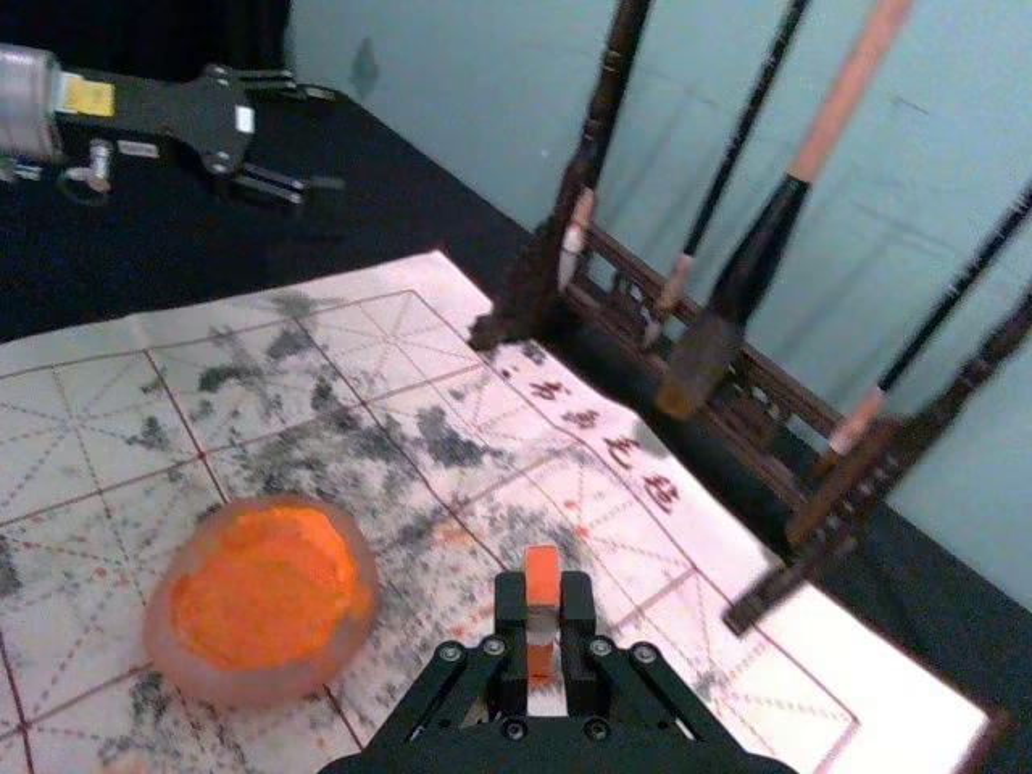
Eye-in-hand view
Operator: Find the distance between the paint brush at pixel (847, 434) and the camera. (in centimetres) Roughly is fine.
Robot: 29
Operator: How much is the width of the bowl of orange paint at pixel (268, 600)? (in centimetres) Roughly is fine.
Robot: 10
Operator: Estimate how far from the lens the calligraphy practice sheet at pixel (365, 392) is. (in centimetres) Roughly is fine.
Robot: 41
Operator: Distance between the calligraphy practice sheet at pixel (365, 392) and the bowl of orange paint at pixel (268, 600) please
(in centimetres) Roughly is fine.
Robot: 16
